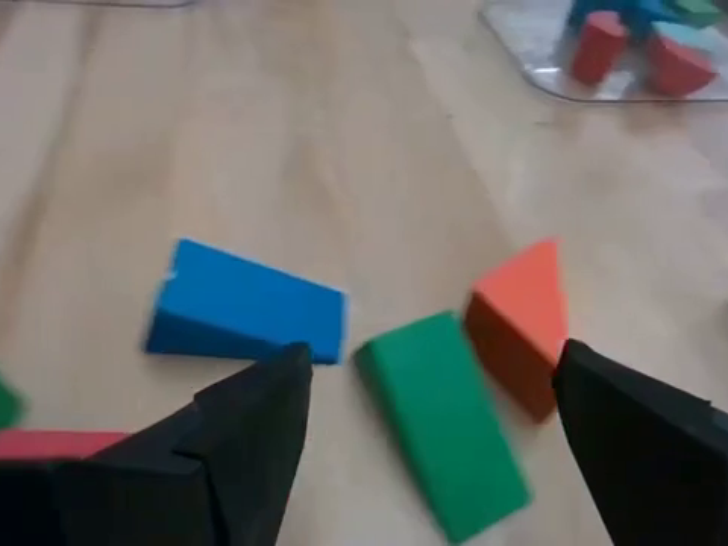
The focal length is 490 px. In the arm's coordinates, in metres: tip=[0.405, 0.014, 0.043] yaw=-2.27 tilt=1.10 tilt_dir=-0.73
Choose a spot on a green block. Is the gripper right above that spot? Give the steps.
Green block: at (440, 417)
Spot straight below the gripper: (421, 428)
Gap right in the picture: about 0.006 m
Gap up in the picture: about 0.004 m
Picture right, in the arm's axes = (cos(yaw), sin(yaw)) = (cos(-2.27), sin(-2.27)) = (-0.644, -0.765)
Picture up, in the arm's axes = (-sin(yaw), cos(yaw)) = (0.765, -0.644)
Move = gap right * picture right + gap up * picture up = 0.006 * (-0.644, -0.765) + 0.004 * (0.765, -0.644) = (-0.001, -0.007) m
New position = tip + move = (0.405, 0.014) + (-0.001, -0.007) = (0.404, 0.007) m
Distance to move = sqrt((-0.001)^2 + (-0.007)^2) = 0.007 m
Lined up (within 0.02 m)? 0.007 < 0.02, so yes
